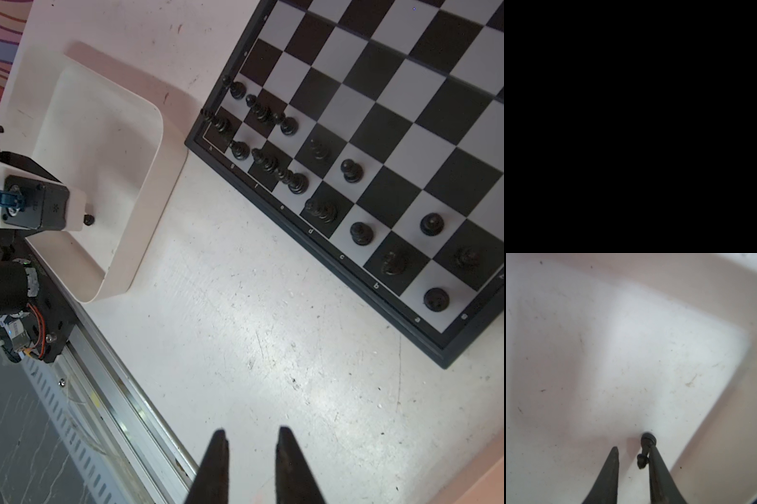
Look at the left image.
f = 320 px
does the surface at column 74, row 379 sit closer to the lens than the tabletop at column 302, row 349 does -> no
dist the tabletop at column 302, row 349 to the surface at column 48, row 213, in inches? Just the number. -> 8.0
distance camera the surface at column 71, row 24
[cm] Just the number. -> 42.0
